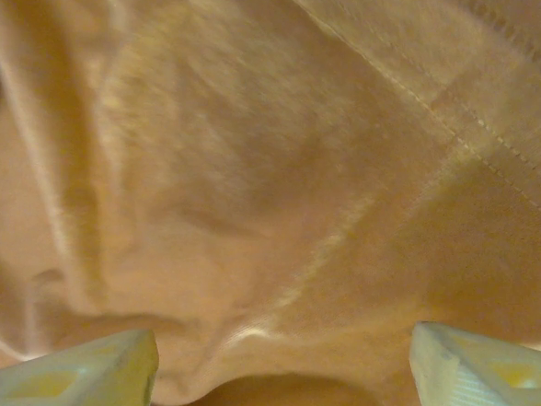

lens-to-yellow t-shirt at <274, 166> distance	0.11m
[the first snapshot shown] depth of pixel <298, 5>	0.10m
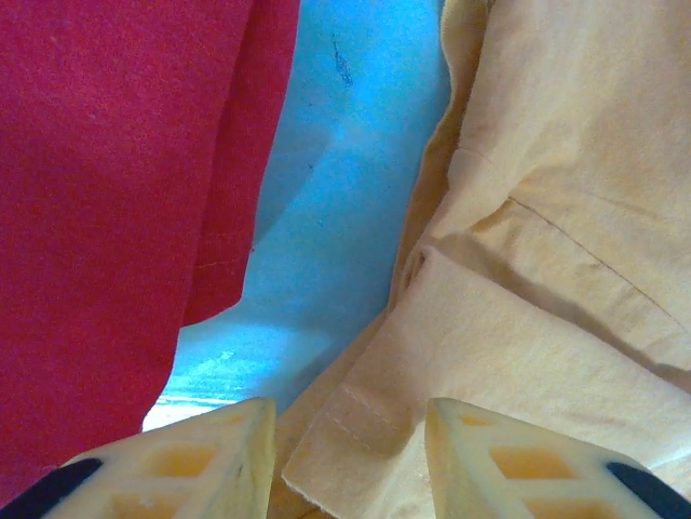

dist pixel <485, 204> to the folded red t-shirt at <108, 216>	0.09m
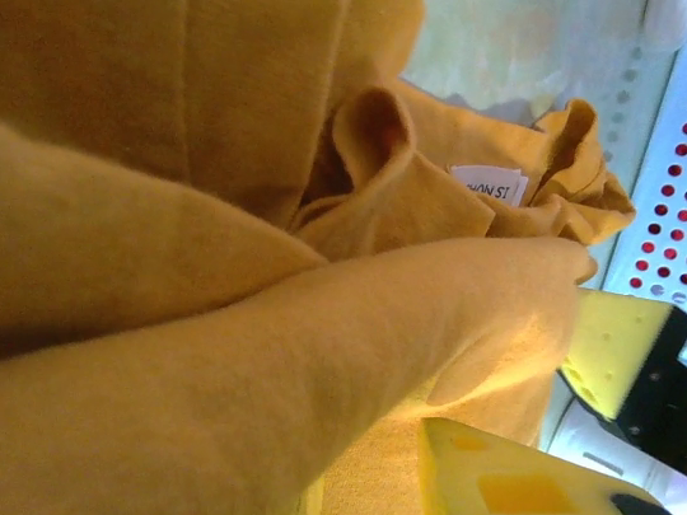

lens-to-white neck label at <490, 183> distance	0.14m
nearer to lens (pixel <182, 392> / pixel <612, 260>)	pixel <182, 392>
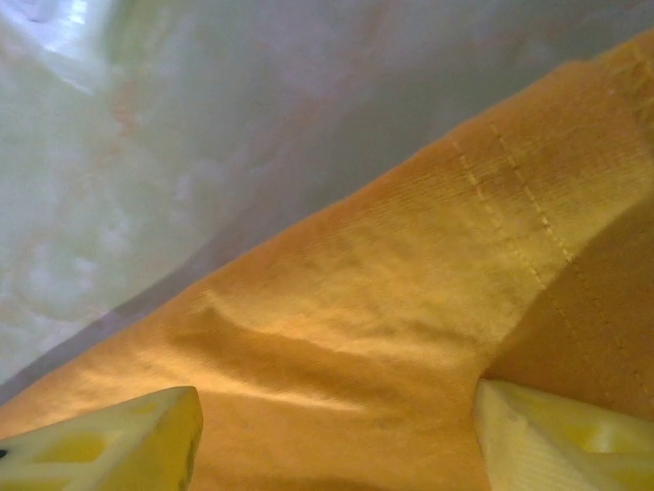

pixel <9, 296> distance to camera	0.16m
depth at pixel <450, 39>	0.08m
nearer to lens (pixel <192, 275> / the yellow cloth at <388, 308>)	the yellow cloth at <388, 308>
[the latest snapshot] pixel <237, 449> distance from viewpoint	0.12m
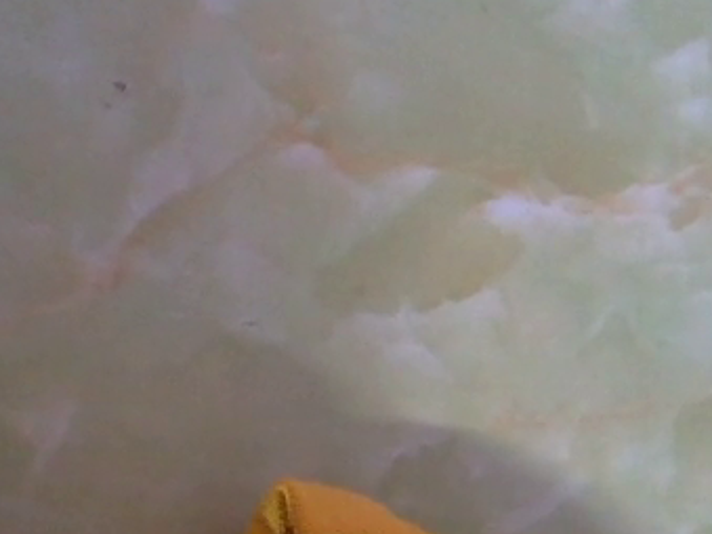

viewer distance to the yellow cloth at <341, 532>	0.10m
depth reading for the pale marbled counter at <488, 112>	0.11m
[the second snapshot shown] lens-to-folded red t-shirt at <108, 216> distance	0.07m
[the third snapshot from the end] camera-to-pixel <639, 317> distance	0.21m
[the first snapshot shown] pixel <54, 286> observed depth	0.17m
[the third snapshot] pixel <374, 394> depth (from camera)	0.07m
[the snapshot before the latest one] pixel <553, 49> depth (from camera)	0.08m
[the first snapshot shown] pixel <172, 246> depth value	0.14m
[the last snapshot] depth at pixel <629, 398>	0.13m
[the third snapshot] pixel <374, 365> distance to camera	0.07m
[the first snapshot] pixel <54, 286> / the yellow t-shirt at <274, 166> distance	0.13m
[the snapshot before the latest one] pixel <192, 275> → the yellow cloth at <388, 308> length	0.07m
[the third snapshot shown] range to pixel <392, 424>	0.10m
